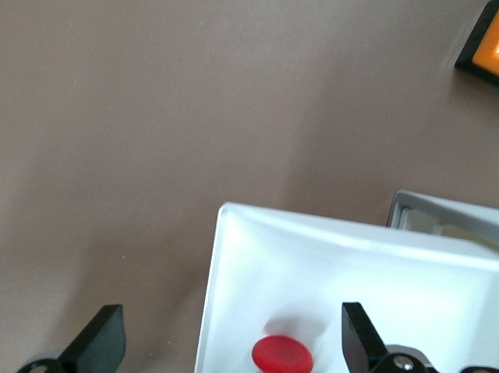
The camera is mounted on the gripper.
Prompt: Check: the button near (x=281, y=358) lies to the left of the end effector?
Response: nope

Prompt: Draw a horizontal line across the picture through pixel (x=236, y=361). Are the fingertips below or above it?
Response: above

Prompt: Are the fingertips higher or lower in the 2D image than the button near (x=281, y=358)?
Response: higher

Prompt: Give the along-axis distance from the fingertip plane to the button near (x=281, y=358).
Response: approximately 5.8 centimetres

